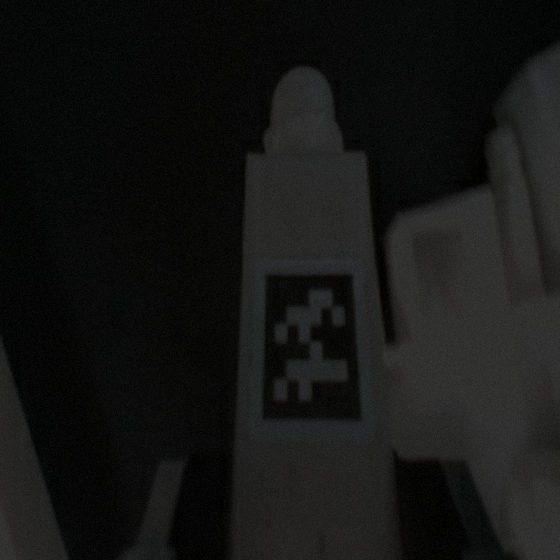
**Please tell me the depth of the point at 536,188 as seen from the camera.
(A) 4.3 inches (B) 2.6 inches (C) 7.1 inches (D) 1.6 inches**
C

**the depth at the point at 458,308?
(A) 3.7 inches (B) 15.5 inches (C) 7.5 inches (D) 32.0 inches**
C

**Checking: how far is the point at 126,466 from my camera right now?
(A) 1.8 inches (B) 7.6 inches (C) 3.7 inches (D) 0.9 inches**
B

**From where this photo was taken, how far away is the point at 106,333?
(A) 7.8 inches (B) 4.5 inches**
A

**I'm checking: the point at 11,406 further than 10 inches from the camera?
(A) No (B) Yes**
A

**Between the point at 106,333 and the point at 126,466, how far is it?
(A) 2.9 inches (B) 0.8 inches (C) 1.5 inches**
C

